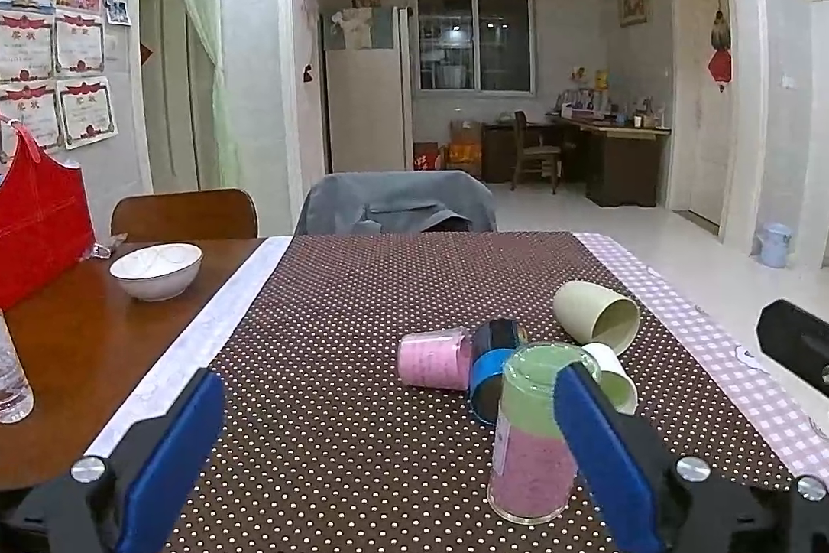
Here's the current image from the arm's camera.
which direction does the pink cup need to be dragged to reach the white bowl at (143, 277), right or left? -> left
Judging by the photo, is the pink cup more to the left or more to the right than the red bag at (32, 226)? -> right
Does the width of the pink cup exceed 0.16 metres? -> no
i need to know: does the white bowl at (143, 277) go farther from the camera or closer to the camera when it's moved to the pink cup? -> closer
From what you can see on screen, is the red bag at (32, 226) up or down from the pink cup? -> up
Moving the pink cup toward the white bowl at (143, 277): up or down, as seen in the picture? -> up
Is the pink cup a place that the red bag at (32, 226) reaches by moving closer to the camera or farther from the camera? -> closer
